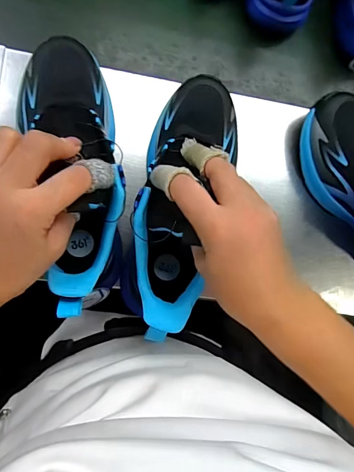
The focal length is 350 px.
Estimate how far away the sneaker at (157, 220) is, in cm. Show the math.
Edges: (214, 76), (147, 340)
True size across the line of sight ≈ 25.6 cm
Size in pixels = √((214 − 147)² + (340 − 76)²) = 272 px
Distance from the camera = focal length × true size / size in pixels = 350 × 25.6 / 272 = 32.9 cm
